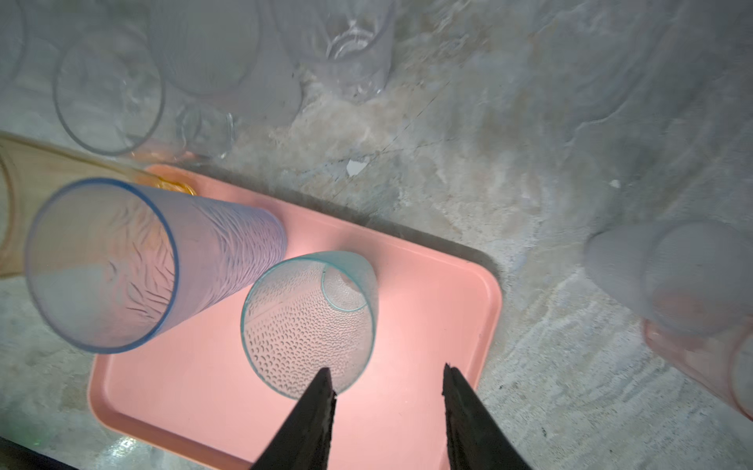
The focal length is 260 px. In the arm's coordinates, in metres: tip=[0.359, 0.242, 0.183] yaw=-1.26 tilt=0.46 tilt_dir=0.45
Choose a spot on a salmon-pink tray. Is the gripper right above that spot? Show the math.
Salmon-pink tray: at (179, 392)
Spot straight below the gripper: (395, 286)
Offset right in the image ≈ -0.230 m
Offset up in the image ≈ -0.111 m
Image right, in the arm's axes = (cos(yaw), sin(yaw)) = (cos(-1.26), sin(-1.26)) = (0.306, -0.952)
Image up, in the arm's axes = (-sin(yaw), cos(yaw)) = (0.952, 0.306)
Move = offset right * image right + offset up * image up = -0.230 * (0.306, -0.952) + (-0.111) * (0.952, 0.306) = (-0.176, 0.185) m
New position = tip + move = (0.359, 0.242) + (-0.176, 0.185) = (0.183, 0.427) m
Distance to move = sqrt((-0.176)^2 + 0.185^2) = 0.255 m
Lined up (within 0.02 m)? 0.255 >= 0.02, so no
